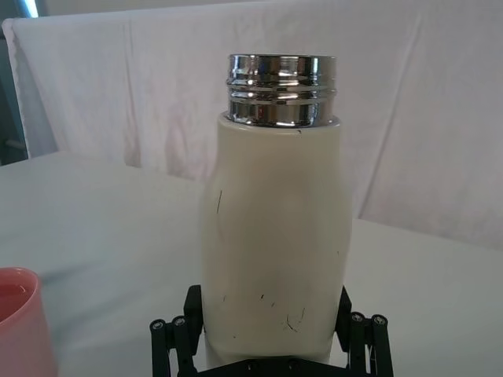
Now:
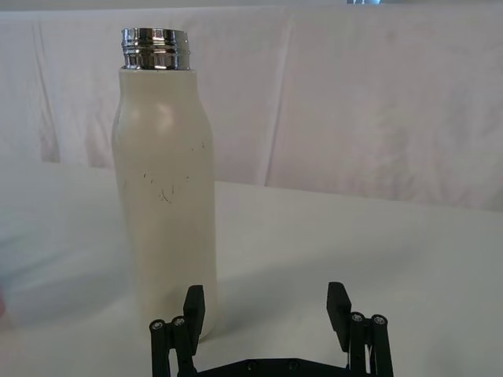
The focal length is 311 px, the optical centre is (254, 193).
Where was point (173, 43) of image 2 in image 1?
[312, 81]
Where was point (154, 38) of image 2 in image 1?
[282, 73]
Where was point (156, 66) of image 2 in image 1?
[279, 122]
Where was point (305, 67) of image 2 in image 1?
[433, 75]
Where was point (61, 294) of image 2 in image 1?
[118, 362]
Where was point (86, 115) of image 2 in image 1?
[168, 118]
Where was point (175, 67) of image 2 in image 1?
[310, 123]
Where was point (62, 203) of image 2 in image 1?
[135, 221]
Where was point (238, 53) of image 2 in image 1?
[344, 56]
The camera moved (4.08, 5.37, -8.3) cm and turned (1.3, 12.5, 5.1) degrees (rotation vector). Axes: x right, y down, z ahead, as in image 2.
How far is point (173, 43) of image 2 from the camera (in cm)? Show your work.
Match in image 1: (312, 81)
Lens distortion: small
Without the rotation = (312, 81) rotated by (-1.3, -12.5, -5.1) degrees = (234, 89)
Shift in x = 234 - 173 = 61 px
Pixels from centre = 234 - 254 = -20 px
Depth = (focal length × move right - pixels from centre × move ahead) / shift = (311 × 4.08 - (-20) × (-8.3)) / 61 = (1268.88 - 166) / 61 = 1102.88 / 61 = 18.1 cm
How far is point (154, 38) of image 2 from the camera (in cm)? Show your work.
Match in image 1: (282, 73)
Lens distortion: small
Without the rotation = (282, 73) rotated by (-1.3, -12.5, -5.1) degrees = (203, 81)
Shift in x = 203 - 154 = 49 px
Pixels from centre = 203 - 254 = -51 px
Depth = (focal length × move right - pixels from centre × move ahead) / shift = (311 × 4.08 - (-51) × (-8.3)) / 49 = (1268.88 - 423.3) / 49 = 845.58 / 49 = 17.3 cm
